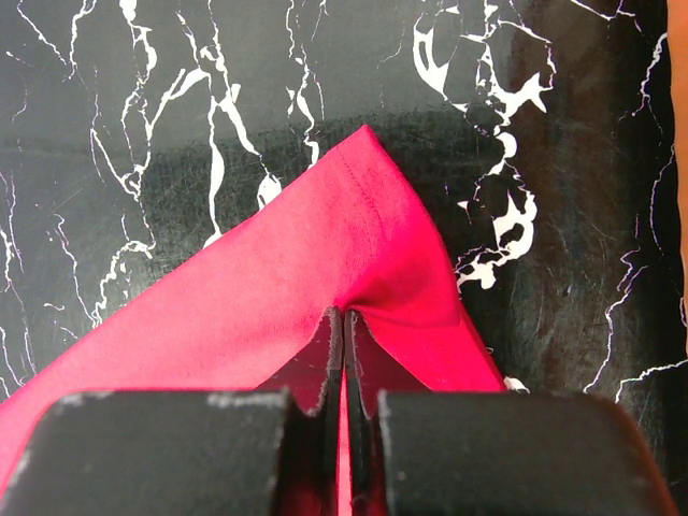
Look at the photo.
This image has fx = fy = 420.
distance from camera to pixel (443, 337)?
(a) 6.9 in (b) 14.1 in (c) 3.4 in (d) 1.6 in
a
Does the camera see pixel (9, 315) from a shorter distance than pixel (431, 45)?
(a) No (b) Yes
a
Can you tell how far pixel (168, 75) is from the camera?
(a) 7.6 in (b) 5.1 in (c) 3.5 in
a
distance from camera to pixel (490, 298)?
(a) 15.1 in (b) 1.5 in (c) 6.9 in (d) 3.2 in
c
